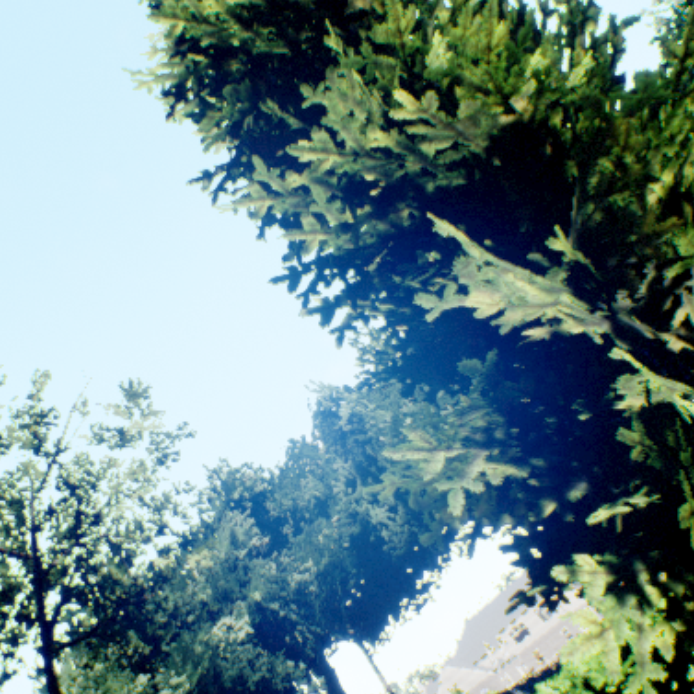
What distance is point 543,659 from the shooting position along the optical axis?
75545 millimetres

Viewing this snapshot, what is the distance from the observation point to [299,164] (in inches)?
491

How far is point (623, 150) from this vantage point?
20.3ft

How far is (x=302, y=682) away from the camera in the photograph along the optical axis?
3962 centimetres

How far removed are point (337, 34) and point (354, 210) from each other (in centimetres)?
517

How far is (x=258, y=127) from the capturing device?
1226 centimetres

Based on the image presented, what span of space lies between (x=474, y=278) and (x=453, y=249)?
1737 mm

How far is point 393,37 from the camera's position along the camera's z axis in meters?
9.05

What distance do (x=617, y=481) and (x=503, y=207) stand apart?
13.5ft

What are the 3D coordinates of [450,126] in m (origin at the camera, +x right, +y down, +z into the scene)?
(1.29, -2.81, 8.11)

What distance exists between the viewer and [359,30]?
38.4 ft

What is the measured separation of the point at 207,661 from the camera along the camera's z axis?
121ft

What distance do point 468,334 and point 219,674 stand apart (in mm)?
36525

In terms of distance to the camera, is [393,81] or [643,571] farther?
[393,81]

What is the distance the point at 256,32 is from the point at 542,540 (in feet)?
32.8

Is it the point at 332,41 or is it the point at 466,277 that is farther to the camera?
the point at 332,41

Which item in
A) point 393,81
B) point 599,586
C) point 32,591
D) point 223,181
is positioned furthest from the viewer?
point 32,591

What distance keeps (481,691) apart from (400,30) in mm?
80955

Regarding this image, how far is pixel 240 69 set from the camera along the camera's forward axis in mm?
11933

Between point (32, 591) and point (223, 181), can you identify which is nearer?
point (223, 181)

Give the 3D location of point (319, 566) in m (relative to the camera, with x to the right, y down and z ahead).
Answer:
(-2.31, 17.82, 46.11)

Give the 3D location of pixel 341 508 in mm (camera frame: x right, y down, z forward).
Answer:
(-423, 10252, 36186)

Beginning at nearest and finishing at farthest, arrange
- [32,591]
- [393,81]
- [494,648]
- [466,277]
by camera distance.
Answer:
[466,277], [393,81], [32,591], [494,648]
